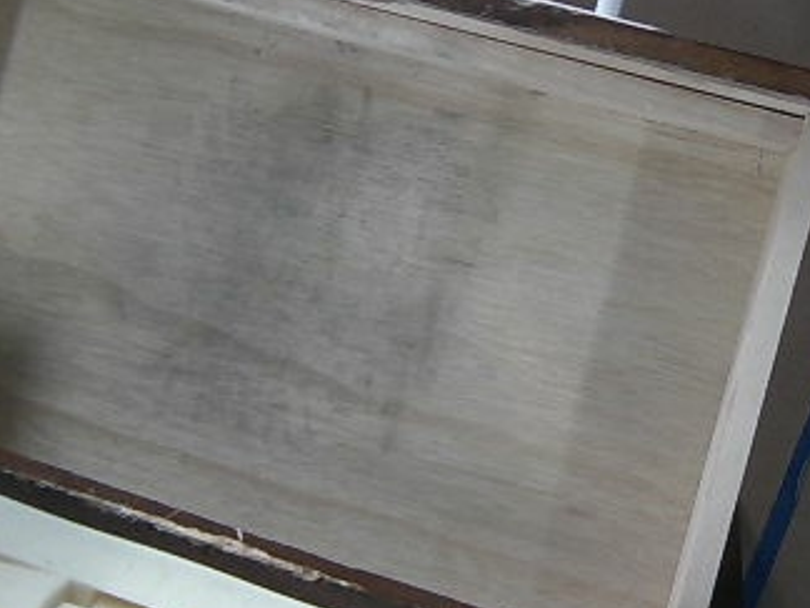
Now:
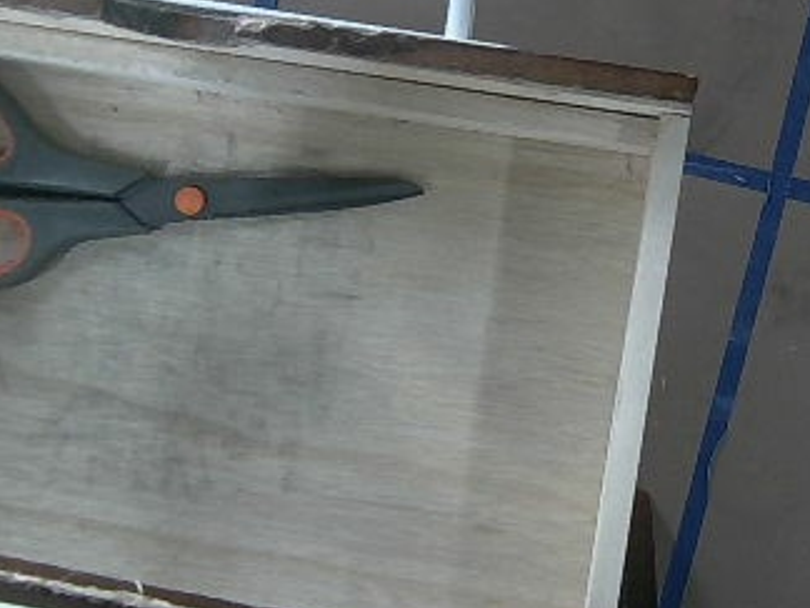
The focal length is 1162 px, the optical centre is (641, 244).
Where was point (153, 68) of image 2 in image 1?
[302, 16]
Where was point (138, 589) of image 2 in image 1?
[239, 536]
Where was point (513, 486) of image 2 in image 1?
[610, 474]
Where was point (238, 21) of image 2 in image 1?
out of view
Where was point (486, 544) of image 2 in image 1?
[577, 528]
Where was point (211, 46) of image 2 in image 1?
out of view
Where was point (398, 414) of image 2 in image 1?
[504, 387]
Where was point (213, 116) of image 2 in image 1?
[353, 68]
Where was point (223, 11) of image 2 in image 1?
out of view
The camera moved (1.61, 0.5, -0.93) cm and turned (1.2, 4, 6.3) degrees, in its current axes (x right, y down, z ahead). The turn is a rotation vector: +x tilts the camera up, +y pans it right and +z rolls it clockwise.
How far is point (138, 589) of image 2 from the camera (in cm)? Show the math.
Same point in image 1: (239, 536)
Lens distortion: small
Without the rotation = (239, 536) rotated by (-1.2, -4, -6.3) degrees = (181, 618)
Shift in x = 181 − 138 = 43 px
Pixels from centre = 181 − 641 = -460 px
Depth = (focal length × move right − pixels from centre × move ahead) ÷ shift = (1162 × 1.61 − (-460) × (-0.93)) ÷ 43 = (1870.82 − 427.8) ÷ 43 = 1443.02 ÷ 43 = 33.6 cm
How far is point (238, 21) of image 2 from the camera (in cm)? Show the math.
Same point in image 1: out of view, so can't triangulate
Depth by eye ≈ 34.6 cm
